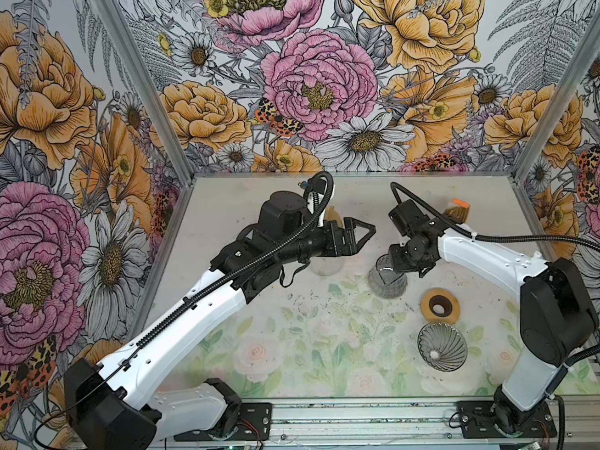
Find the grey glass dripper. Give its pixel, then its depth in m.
(442, 345), 0.829 m
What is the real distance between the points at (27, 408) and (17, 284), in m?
0.231
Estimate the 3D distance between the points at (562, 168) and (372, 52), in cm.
67.2
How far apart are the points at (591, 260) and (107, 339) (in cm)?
125.5
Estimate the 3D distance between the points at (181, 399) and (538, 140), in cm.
121.1
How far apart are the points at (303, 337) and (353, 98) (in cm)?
69.4
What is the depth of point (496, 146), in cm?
120.9
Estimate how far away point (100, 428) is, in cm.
38.0
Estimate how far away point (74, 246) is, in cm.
74.7
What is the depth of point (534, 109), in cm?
109.6
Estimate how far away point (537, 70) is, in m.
1.001
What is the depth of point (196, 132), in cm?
115.2
